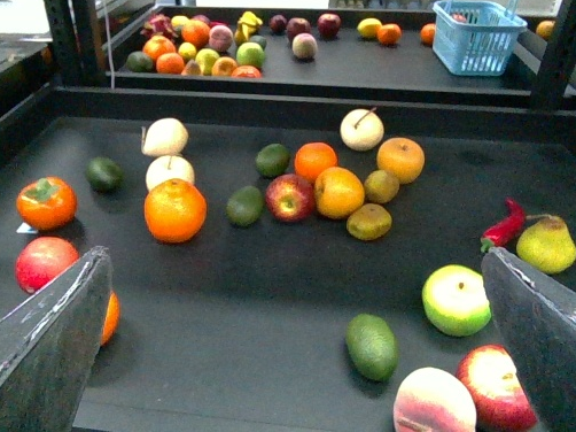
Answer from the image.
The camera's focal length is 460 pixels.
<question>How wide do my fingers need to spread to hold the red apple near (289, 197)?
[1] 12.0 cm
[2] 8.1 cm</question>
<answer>[2]</answer>
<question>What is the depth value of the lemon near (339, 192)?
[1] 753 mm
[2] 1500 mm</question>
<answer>[1]</answer>
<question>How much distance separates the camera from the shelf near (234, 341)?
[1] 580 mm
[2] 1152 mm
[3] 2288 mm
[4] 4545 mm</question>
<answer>[1]</answer>
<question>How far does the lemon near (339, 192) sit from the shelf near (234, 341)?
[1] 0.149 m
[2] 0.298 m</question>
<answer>[2]</answer>
